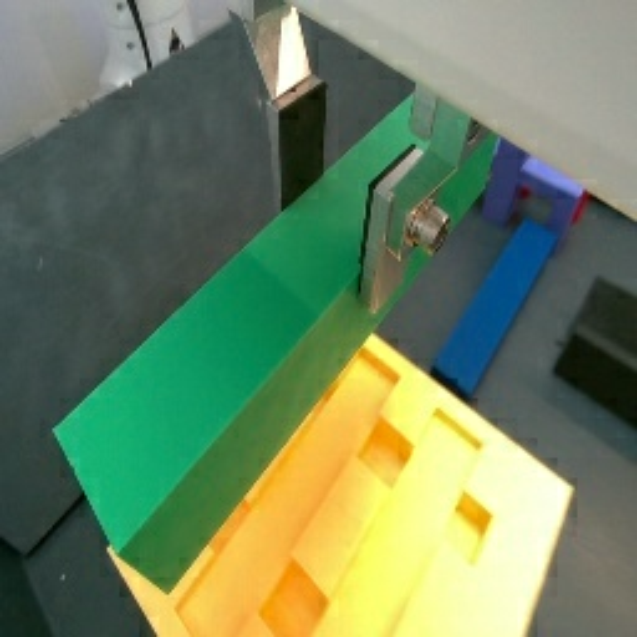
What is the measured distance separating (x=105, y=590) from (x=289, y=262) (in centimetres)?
28.5

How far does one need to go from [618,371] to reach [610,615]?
0.14 m

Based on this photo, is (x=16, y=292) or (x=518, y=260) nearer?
(x=16, y=292)

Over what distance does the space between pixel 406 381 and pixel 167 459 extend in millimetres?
247

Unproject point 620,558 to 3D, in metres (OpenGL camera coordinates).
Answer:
(0.236, -0.135, -0.294)

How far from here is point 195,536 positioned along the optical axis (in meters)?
0.12

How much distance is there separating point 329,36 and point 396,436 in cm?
40.3

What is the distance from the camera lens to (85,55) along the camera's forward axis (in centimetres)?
77.3

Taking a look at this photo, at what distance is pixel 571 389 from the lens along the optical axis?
14.46 inches

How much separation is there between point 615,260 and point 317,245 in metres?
0.47

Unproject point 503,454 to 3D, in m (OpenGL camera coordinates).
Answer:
(0.141, -0.073, -0.283)

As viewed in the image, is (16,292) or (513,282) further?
(513,282)

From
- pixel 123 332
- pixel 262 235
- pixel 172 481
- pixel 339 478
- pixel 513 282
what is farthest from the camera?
pixel 513 282

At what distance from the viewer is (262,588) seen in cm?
25.6

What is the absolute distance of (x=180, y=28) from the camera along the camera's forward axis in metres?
0.51

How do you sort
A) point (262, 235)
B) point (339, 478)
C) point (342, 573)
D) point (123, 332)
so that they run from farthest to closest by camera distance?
point (123, 332) > point (339, 478) > point (342, 573) > point (262, 235)

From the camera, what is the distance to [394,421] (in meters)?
0.30

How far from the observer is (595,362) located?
0.34 m

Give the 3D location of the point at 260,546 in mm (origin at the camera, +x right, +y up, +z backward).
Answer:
(-35, -117, -269)

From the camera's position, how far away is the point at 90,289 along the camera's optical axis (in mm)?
344

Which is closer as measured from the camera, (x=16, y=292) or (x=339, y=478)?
(x=339, y=478)

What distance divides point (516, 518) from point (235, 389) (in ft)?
0.77

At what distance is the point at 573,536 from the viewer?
0.30 metres
